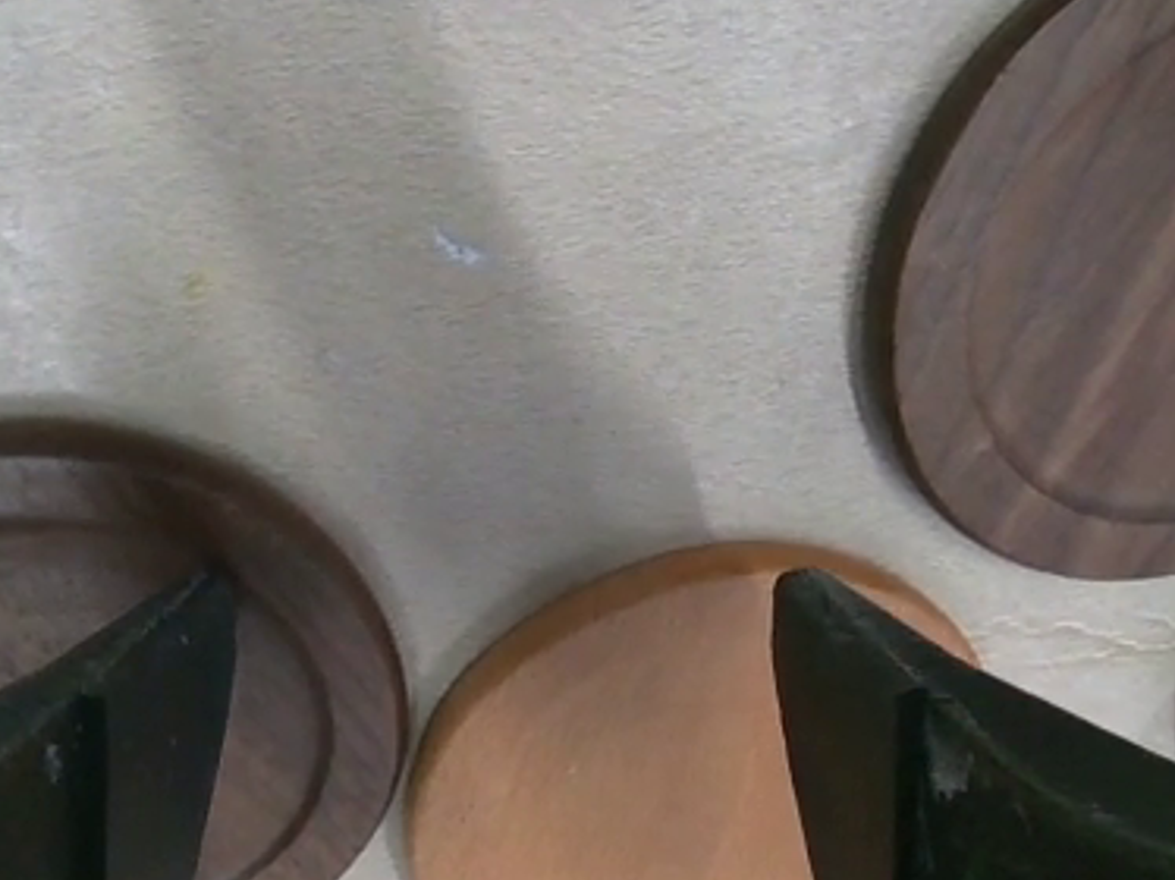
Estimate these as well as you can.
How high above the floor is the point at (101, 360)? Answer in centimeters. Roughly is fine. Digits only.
0
